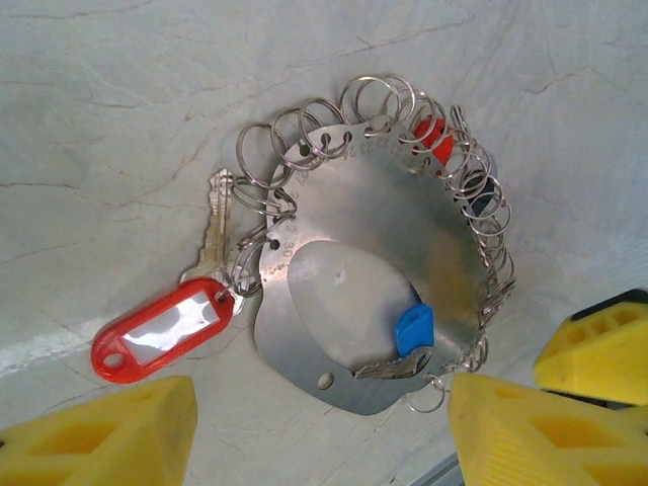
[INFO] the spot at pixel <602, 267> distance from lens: 332 mm
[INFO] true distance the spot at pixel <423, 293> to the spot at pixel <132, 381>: 141 mm
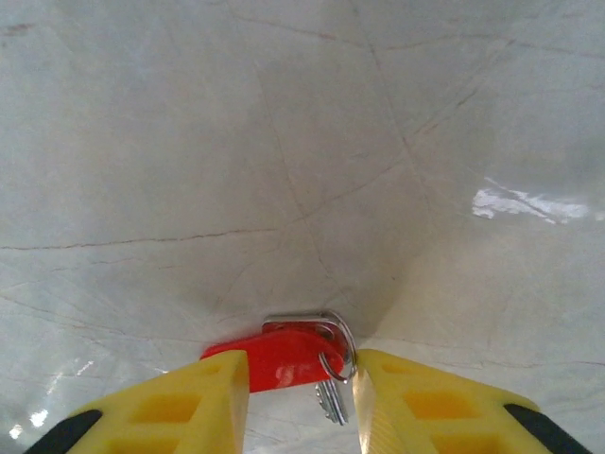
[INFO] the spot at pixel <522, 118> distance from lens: 61 mm
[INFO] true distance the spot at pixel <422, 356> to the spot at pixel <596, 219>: 52 mm
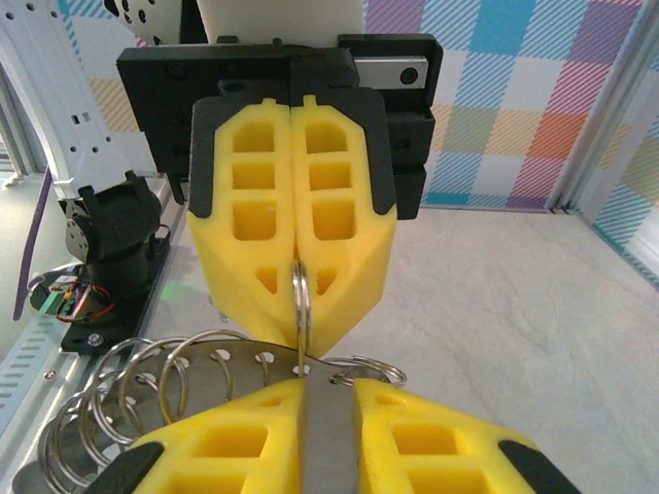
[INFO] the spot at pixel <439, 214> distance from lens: 717 mm
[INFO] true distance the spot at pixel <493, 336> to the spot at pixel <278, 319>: 468 mm
